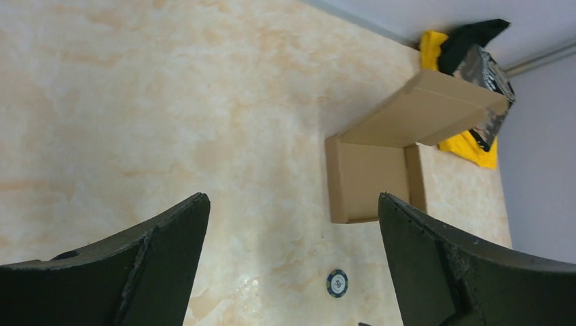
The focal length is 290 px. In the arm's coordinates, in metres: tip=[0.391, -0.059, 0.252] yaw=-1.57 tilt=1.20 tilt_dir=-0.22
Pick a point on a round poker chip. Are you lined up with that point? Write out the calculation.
Round poker chip: at (337, 283)
Going straight down, the gripper lands at: (195, 225)
Offset right in the picture ≈ 0.215 m
Offset up in the picture ≈ -0.076 m
Picture right, in the arm's axes = (cos(yaw), sin(yaw)) = (cos(-1.57), sin(-1.57)) = (0.001, -1.000)
Picture up, in the arm's axes = (-sin(yaw), cos(yaw)) = (1.000, 0.001)
Move = offset right * picture right + offset up * picture up = 0.215 * (0.001, -1.000) + (-0.076) * (1.000, 0.001) = (-0.076, -0.215) m
Target = tip + move = (0.391, -0.059) + (-0.076, -0.215) = (0.315, -0.274) m
Distance to move = sqrt((-0.076)^2 + (-0.215)^2) = 0.228 m
Lined up (within 0.02 m)? 0.228 >= 0.02, so no
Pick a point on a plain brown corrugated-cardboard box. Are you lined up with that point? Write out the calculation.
Plain brown corrugated-cardboard box: at (437, 106)
Going straight down, the gripper lands at: (195, 225)
Offset right in the picture ≈ 0.282 m
Offset up in the picture ≈ 0.165 m
Picture right, in the arm's axes = (cos(yaw), sin(yaw)) = (cos(-1.57), sin(-1.57)) = (0.001, -1.000)
Picture up, in the arm's axes = (-sin(yaw), cos(yaw)) = (1.000, 0.001)
Move = offset right * picture right + offset up * picture up = 0.282 * (0.001, -1.000) + 0.165 * (1.000, 0.001) = (0.165, -0.282) m
Target = tip + move = (0.391, -0.059) + (0.165, -0.282) = (0.556, -0.341) m
Distance to move = sqrt(0.165^2 + (-0.282)^2) = 0.327 m
Lined up (within 0.02 m)? 0.327 >= 0.02, so no
